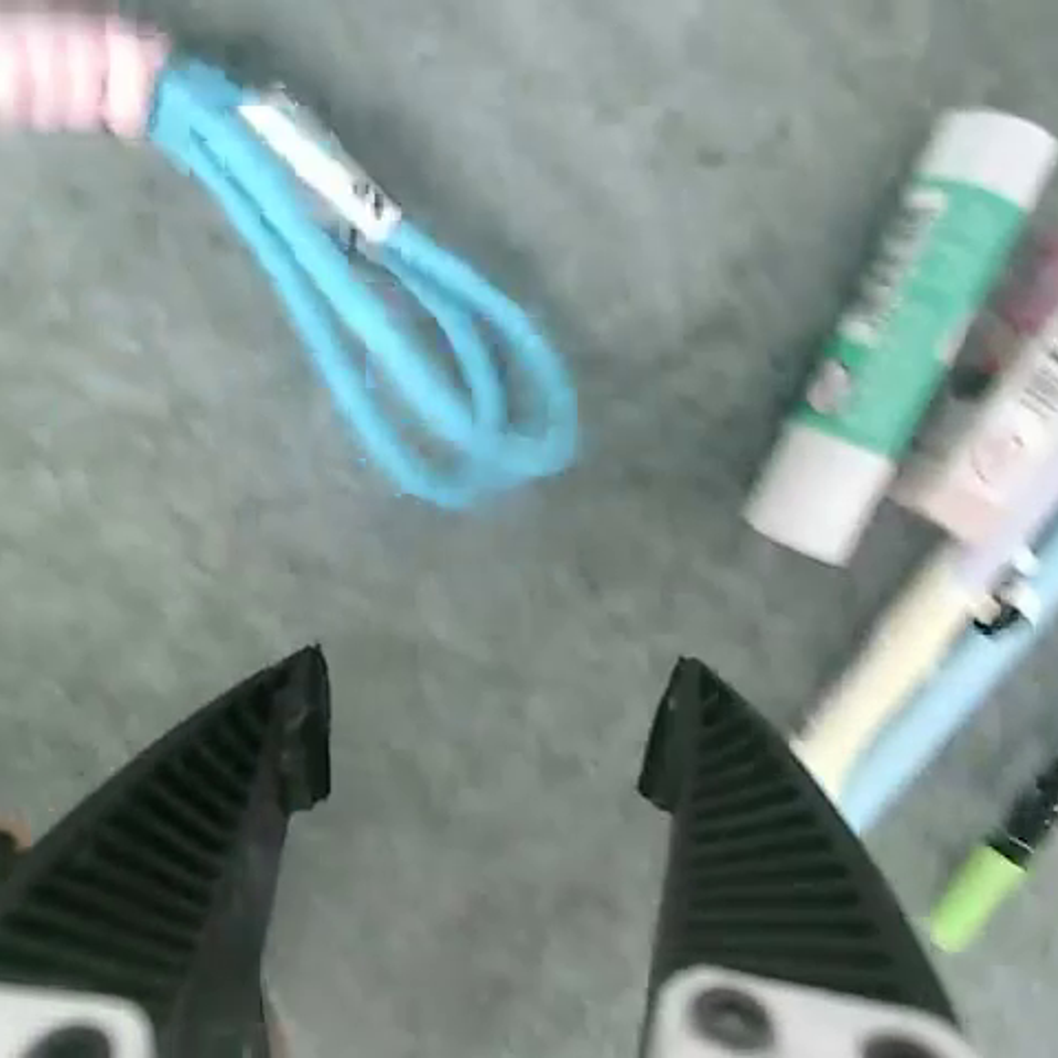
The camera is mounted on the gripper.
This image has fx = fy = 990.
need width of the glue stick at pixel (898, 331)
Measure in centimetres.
2.1 centimetres

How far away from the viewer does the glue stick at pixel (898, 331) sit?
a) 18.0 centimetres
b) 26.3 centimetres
a

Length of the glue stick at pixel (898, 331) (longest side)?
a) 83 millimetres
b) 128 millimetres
a

